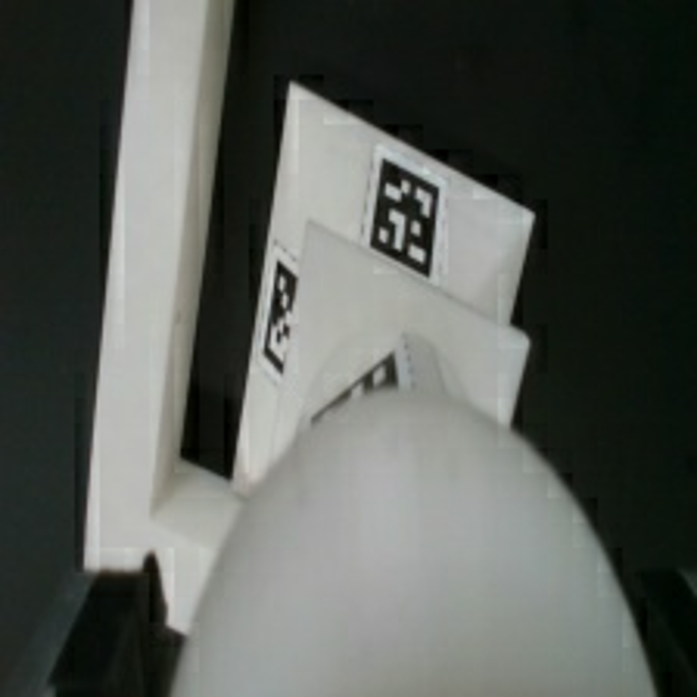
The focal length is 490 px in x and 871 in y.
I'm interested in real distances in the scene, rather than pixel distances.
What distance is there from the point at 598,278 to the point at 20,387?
0.21 meters

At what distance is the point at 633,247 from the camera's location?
175 millimetres

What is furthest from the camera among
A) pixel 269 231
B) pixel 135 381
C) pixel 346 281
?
pixel 269 231

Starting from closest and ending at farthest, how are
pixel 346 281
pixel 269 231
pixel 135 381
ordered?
pixel 346 281 → pixel 135 381 → pixel 269 231

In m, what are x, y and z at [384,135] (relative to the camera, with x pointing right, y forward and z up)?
(0.010, 0.160, 0.038)

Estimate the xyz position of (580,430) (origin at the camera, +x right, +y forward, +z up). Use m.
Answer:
(0.085, 0.185, -0.019)

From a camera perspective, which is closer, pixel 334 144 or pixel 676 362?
pixel 334 144

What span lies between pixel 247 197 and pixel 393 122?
0.05 metres

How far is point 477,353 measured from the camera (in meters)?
0.12

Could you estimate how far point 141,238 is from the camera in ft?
0.48

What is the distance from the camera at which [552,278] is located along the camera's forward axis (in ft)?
0.58

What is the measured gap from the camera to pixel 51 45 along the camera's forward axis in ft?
0.54

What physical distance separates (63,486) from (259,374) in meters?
0.08

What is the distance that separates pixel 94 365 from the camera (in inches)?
7.14

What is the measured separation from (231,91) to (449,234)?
0.255 ft

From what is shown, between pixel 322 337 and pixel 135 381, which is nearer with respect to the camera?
pixel 322 337

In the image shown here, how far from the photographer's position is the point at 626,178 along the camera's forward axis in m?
0.17

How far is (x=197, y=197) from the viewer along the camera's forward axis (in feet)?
0.51

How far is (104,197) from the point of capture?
17.2 cm

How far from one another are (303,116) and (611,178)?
0.11 metres

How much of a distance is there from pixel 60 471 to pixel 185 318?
0.07 metres

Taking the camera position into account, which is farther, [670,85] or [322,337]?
[670,85]

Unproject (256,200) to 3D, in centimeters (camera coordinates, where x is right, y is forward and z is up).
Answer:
(-3.4, 17.2, 2.8)
